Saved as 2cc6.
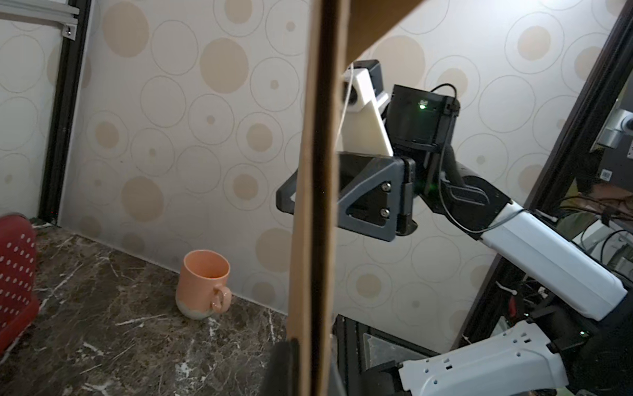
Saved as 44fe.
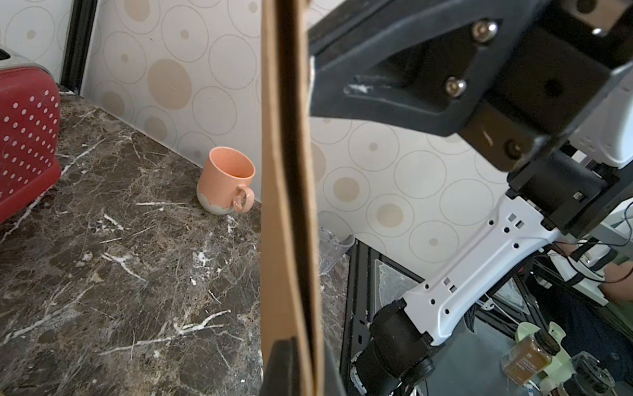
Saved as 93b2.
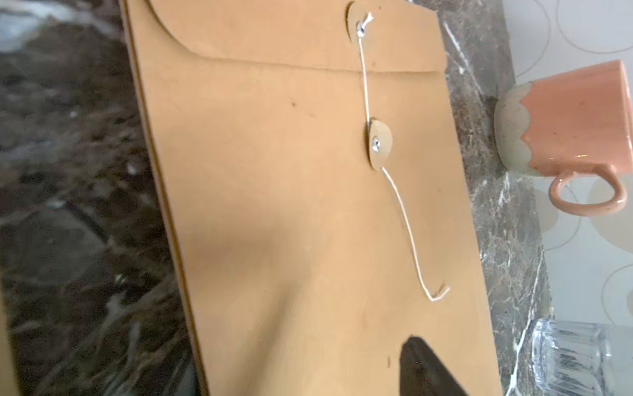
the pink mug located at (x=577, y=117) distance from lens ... 29 centimeters.
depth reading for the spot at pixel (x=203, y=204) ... 10 centimeters.
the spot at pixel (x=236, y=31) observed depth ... 11 centimeters.
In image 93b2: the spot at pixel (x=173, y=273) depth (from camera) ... 11 centimeters.
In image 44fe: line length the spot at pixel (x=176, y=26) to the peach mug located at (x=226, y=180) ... 34 centimeters.
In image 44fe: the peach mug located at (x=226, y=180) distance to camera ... 60 centimeters.
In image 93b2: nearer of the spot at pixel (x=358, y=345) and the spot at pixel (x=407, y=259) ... The spot at pixel (x=358, y=345).
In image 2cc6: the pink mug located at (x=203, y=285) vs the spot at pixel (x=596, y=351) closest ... The spot at pixel (x=596, y=351).
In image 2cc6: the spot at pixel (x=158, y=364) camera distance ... 57 centimeters.
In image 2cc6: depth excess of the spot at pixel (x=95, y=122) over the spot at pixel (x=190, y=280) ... 11 centimeters.
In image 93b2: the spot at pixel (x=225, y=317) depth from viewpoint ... 11 centimeters.
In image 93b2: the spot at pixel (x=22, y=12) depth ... 8 centimeters.
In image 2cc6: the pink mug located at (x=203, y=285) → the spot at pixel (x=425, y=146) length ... 46 centimeters.
